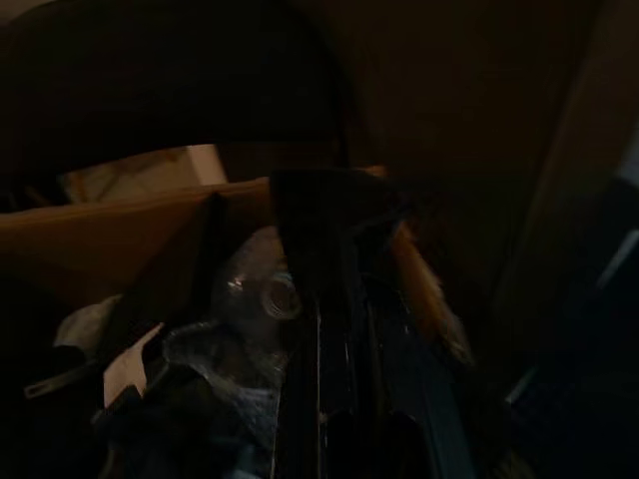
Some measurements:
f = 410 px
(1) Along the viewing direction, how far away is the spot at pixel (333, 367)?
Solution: 2.8 in
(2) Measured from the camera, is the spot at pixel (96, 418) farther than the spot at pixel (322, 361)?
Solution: Yes
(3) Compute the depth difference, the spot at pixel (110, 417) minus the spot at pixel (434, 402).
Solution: 6.9 in
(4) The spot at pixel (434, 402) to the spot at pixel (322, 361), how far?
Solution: 0.8 in
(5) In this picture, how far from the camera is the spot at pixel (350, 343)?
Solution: 3.0 in
